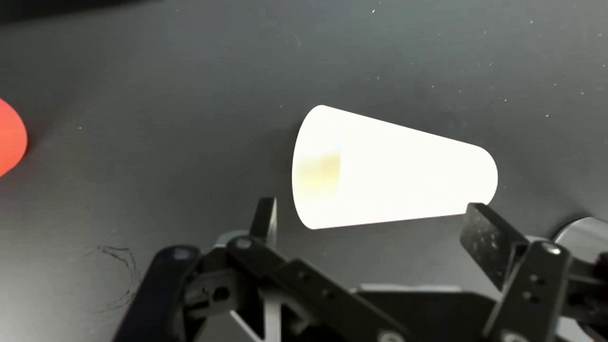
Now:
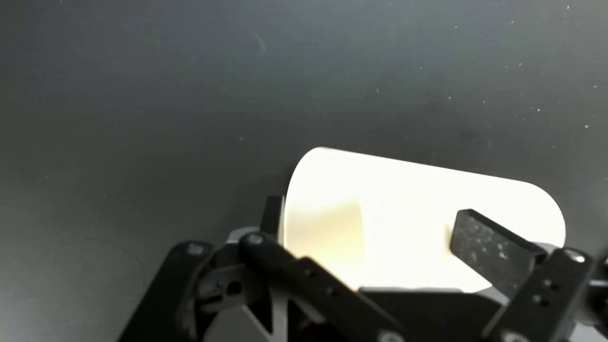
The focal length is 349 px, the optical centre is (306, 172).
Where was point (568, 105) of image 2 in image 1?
[531, 98]
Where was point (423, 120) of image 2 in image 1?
[411, 102]
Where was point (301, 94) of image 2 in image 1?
[323, 77]
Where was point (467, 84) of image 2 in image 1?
[447, 77]
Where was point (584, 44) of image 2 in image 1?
[546, 50]
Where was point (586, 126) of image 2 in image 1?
[547, 115]
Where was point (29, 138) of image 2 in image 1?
[149, 95]
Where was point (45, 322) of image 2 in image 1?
[147, 218]
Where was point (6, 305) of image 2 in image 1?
[125, 203]
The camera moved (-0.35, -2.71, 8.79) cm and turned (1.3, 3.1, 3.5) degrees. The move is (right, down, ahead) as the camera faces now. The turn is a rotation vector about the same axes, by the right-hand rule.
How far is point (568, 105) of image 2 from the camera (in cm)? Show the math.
Same point in image 1: (531, 98)
Lens distortion: small
Without the rotation = (531, 98) rotated by (-1.3, -3.1, -3.5) degrees = (500, 96)
Shift in x = 500 − 568 = -68 px
Pixels from centre = 500 − 306 = 194 px
Depth = (focal length × move right − pixels from centre × move ahead) ÷ shift = (349 × (-0.35) − 194 × 8.79) ÷ (-68) = (-122.15 − 1705.26) ÷ (-68) = -1827.41 ÷ (-68) = 26.9 cm
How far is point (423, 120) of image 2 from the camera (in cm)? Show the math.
Same point in image 1: (411, 102)
Lens distortion: small
Without the rotation = (411, 102) rotated by (-1.3, -3.1, -3.5) degrees = (386, 106)
Shift in x = 386 − 423 = -37 px
Pixels from centre = 386 − 306 = 80 px
Depth = (focal length × move right − pixels from centre × move ahead) ÷ shift = (349 × (-0.35) − 80 × 8.79) ÷ (-37) = (-122.15 − 703.2) ÷ (-37) = -825.35 ÷ (-37) = 22.3 cm
